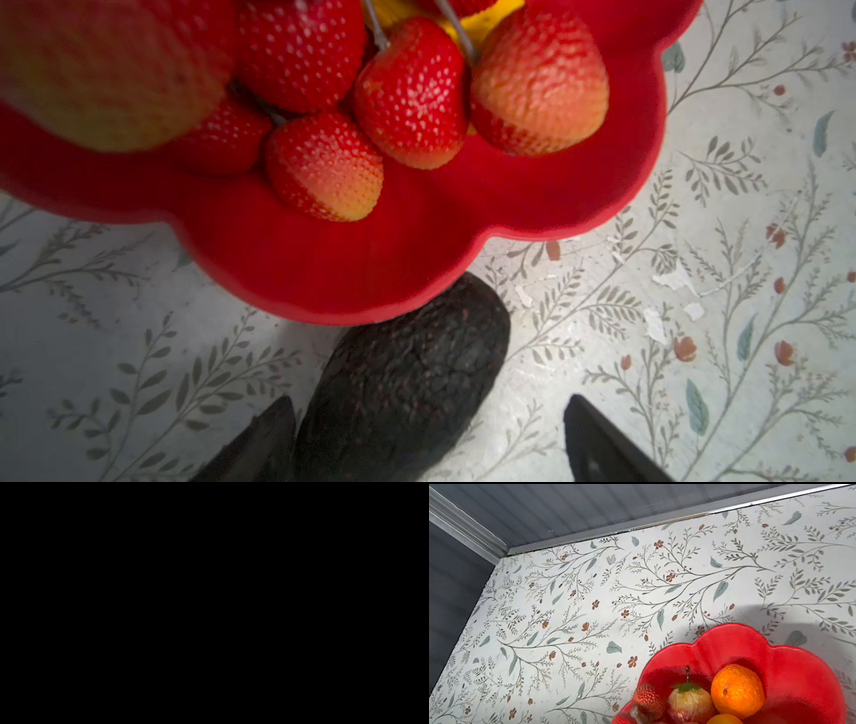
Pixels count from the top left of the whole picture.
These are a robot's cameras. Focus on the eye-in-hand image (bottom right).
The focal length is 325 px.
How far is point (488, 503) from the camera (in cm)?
73.9
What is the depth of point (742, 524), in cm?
48.6
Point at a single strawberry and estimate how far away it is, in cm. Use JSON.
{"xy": [690, 703], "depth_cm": 33.2}
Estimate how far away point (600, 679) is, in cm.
47.5
